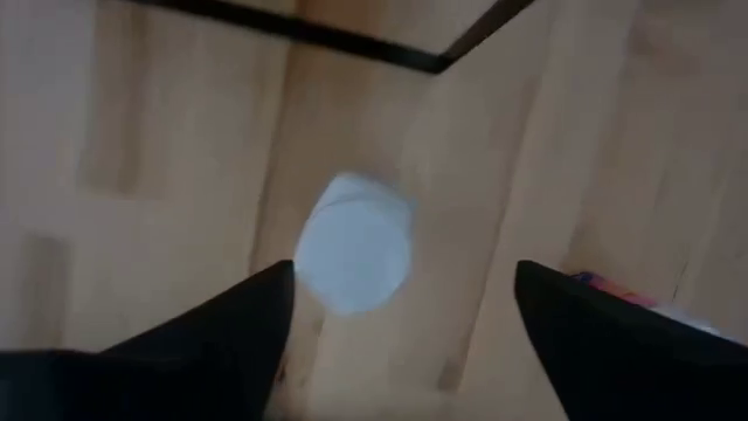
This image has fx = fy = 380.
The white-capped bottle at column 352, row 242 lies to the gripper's left.
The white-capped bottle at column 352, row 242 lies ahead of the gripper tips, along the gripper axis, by 21 millimetres.
